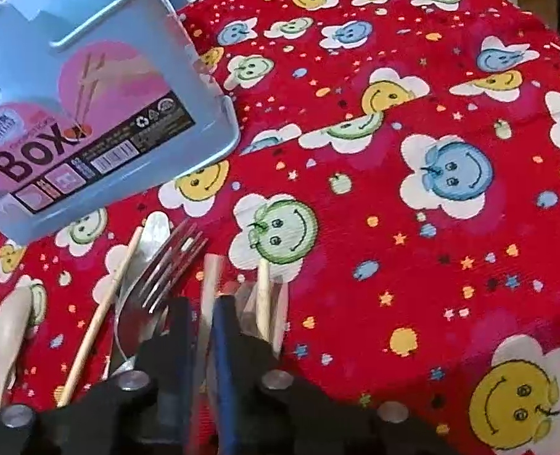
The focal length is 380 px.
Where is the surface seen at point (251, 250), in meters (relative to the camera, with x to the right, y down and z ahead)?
(-0.011, 0.009, 0.154)

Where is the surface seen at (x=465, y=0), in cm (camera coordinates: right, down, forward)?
(13.6, -14.7, 20.2)

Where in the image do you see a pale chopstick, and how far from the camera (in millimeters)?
[210, 274], 137 millimeters

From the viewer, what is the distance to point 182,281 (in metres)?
0.159

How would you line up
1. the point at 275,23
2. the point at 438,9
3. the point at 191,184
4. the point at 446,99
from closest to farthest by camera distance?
the point at 446,99 → the point at 191,184 → the point at 438,9 → the point at 275,23

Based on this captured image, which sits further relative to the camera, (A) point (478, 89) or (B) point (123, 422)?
(A) point (478, 89)

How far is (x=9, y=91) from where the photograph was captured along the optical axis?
0.137 meters

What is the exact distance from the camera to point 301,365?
0.122 meters

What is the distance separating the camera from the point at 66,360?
154 millimetres

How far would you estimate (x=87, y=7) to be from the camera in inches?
6.62

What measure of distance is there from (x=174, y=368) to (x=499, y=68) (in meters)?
0.206

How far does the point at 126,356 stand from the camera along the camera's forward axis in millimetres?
130

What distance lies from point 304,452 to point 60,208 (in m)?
0.209

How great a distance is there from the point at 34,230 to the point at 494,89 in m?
0.282

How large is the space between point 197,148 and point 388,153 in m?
0.107

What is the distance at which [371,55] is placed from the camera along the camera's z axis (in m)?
0.209

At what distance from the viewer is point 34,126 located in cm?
15.6
